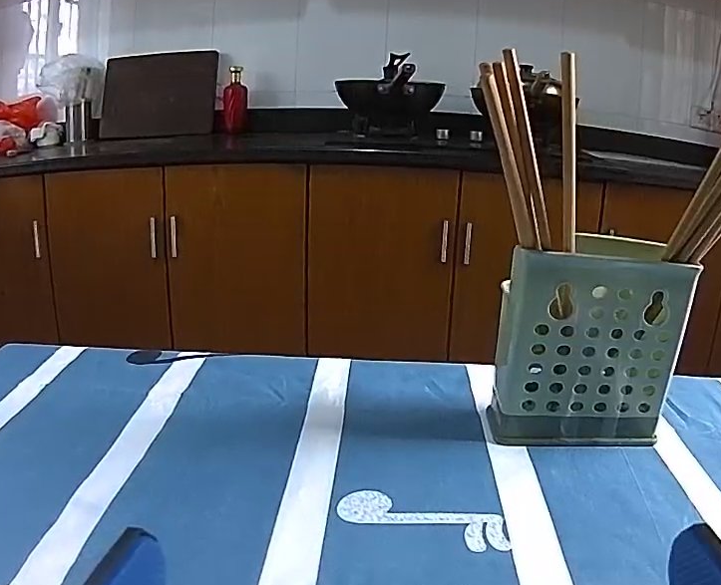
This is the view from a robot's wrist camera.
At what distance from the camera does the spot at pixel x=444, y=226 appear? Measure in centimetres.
Roughly 155.4 cm.
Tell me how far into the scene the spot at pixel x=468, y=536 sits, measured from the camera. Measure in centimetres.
Roughly 32.1 cm.
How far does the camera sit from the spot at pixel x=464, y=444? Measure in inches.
Roughly 16.6 in.
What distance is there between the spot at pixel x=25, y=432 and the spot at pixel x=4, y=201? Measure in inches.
Roughly 57.6 in.
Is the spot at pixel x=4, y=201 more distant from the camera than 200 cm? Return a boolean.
False
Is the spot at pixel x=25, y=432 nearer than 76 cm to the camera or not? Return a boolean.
True
